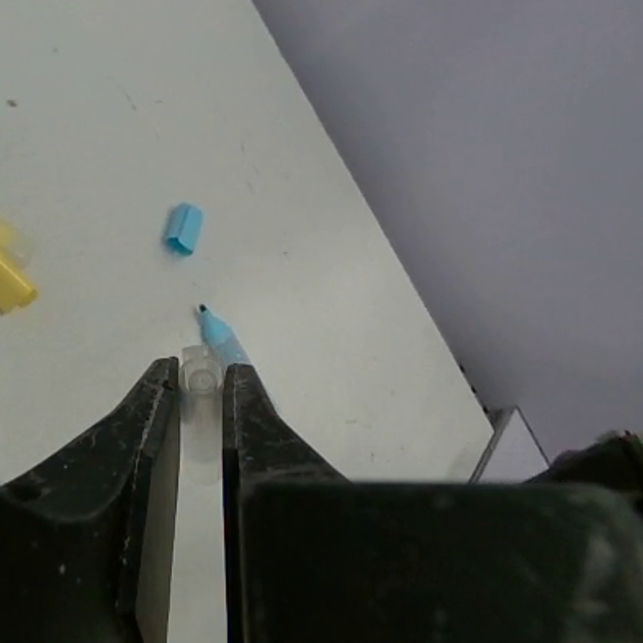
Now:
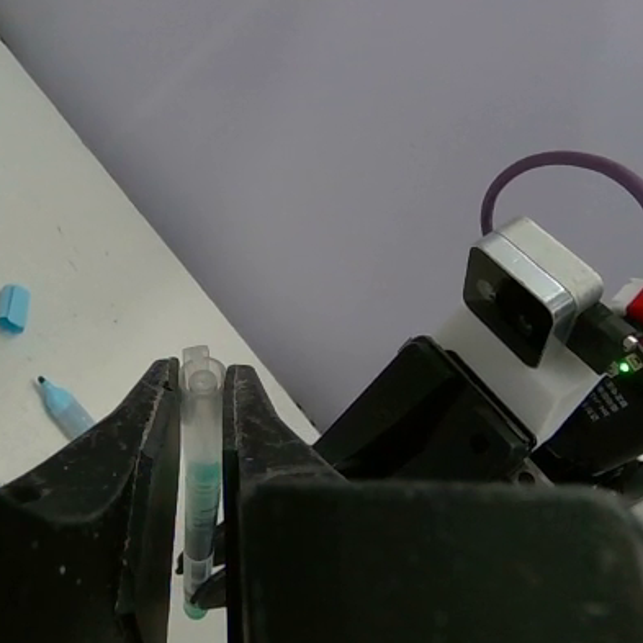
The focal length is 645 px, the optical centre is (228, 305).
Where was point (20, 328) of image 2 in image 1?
[189, 250]
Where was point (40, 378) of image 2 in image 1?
[201, 306]
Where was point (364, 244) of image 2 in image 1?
[578, 206]
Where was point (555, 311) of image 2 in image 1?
moved
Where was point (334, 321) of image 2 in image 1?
[522, 286]
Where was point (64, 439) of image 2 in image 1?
[216, 372]
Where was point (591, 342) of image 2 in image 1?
moved
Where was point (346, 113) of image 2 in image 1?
[593, 47]
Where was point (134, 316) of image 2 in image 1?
[305, 250]
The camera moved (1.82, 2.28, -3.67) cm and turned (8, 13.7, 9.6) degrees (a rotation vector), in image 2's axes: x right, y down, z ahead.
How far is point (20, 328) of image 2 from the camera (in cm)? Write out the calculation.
Same point in image 1: (189, 250)
Lens distortion: small
With the camera's turn undone = (189, 250) rotated by (-8, -13.7, -9.6) degrees = (28, 361)
Parallax in y = 361 - 328 = 33 px
Pixels from centre = 361 - 305 = 56 px
Depth = (focal length * move down - pixels from centre * move ahead) / parallax = (645 * 2.28 - 56 * (-3.67)) / 33 = (1470.6 - (-205.52)) / 33 = 1676.12 / 33 = 50.8 cm
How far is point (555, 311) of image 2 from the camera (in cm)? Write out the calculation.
Same point in image 1: it moved, so can't triangulate
Depth: about 21.0 cm
